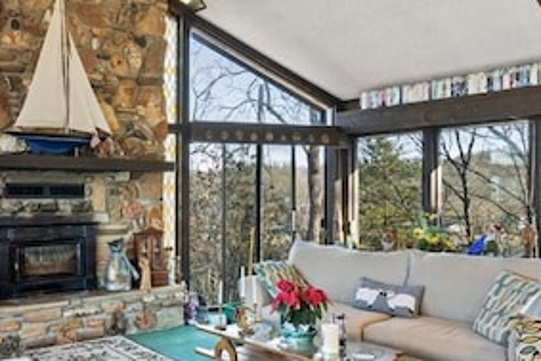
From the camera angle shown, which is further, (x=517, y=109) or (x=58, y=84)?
(x=517, y=109)

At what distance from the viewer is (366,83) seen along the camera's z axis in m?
7.26

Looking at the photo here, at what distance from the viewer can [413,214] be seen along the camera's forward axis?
7312mm

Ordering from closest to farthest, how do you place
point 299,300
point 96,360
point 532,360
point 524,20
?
point 532,360 < point 299,300 < point 96,360 < point 524,20

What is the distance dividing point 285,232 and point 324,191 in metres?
0.87

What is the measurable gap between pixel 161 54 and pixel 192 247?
2214mm

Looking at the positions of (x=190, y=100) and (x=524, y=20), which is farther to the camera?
(x=190, y=100)

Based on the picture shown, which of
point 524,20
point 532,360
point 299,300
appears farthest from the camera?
point 524,20

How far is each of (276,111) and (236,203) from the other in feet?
4.28

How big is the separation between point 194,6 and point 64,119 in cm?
235

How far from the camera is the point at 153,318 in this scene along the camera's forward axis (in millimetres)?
5641

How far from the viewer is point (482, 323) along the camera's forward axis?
4.25 m

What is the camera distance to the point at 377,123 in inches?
284

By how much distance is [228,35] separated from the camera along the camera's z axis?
696cm

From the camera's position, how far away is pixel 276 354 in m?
3.71

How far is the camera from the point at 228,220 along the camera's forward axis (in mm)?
6830

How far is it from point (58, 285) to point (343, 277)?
8.58ft

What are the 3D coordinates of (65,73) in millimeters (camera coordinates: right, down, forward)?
(-1879, -987, 5001)

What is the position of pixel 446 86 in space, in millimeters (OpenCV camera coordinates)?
(1784, -987, 6663)

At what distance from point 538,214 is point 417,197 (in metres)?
1.32

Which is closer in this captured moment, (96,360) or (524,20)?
(96,360)

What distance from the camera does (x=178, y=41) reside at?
6.61m

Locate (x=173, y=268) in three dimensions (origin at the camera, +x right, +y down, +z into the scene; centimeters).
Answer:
(-109, 97, 618)
